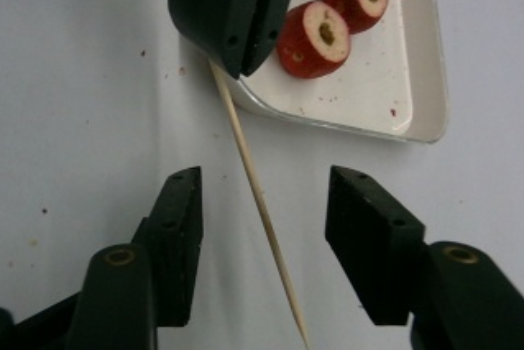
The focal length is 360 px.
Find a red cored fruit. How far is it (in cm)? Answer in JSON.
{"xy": [312, 45], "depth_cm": 13.8}
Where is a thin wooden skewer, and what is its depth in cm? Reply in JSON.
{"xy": [224, 91], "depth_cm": 12.5}
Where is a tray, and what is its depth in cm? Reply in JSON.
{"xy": [381, 99], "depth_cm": 19.2}
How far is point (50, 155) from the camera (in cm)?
10.3
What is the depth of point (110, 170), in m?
0.112
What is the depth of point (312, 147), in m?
0.162
